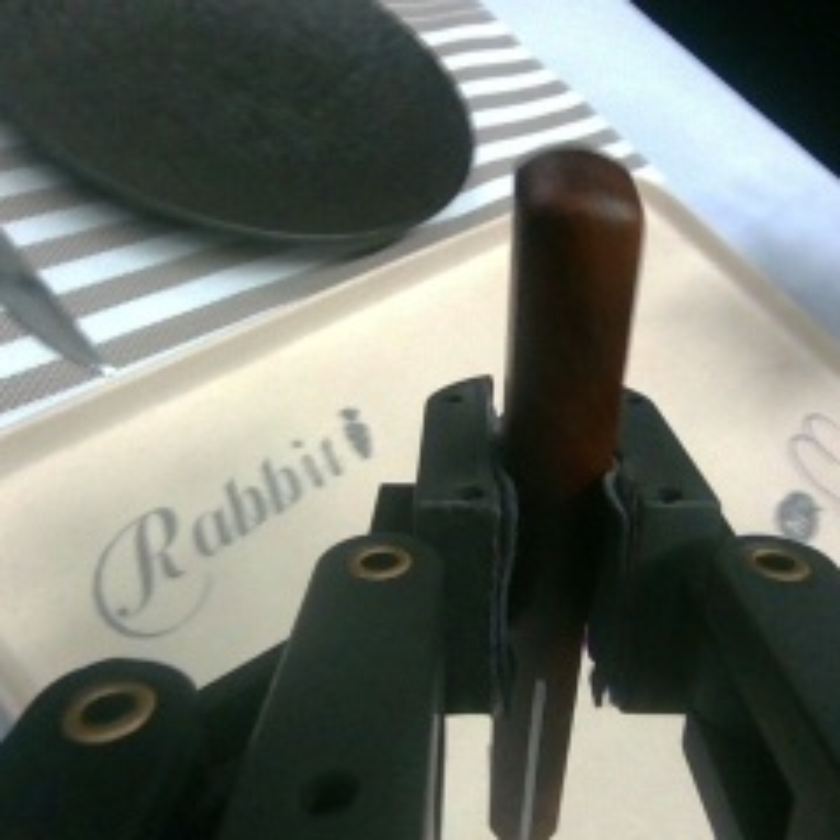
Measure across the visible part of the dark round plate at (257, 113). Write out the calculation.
Physical size ≈ 18.9 cm
Edge pixels: (12, 119), (467, 119)
Size in pixels = 467 − 12 = 455 px
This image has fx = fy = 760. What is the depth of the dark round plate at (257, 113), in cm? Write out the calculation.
Distance = focal length × physical size ÷ size in pixels = 760 × 18.9 ÷ 455 = 31.6 cm
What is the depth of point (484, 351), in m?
0.303
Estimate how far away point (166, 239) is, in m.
0.271
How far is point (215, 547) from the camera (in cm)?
21.4
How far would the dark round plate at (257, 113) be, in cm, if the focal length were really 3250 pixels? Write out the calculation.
Distance = focal length × physical size ÷ size in pixels = 3250 × 18.9 ÷ 455 = 135.0 cm
